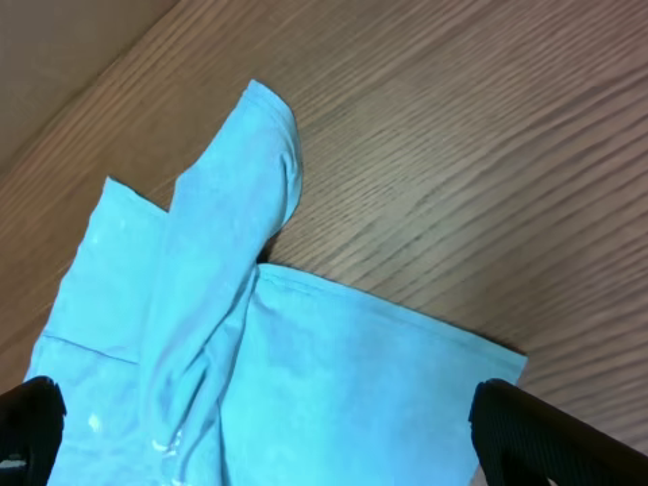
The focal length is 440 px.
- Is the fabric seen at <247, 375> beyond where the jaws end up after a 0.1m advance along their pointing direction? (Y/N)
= Y
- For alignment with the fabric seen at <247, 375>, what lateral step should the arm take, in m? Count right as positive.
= -0.016
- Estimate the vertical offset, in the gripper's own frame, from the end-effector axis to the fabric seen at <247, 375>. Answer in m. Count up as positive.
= -0.173
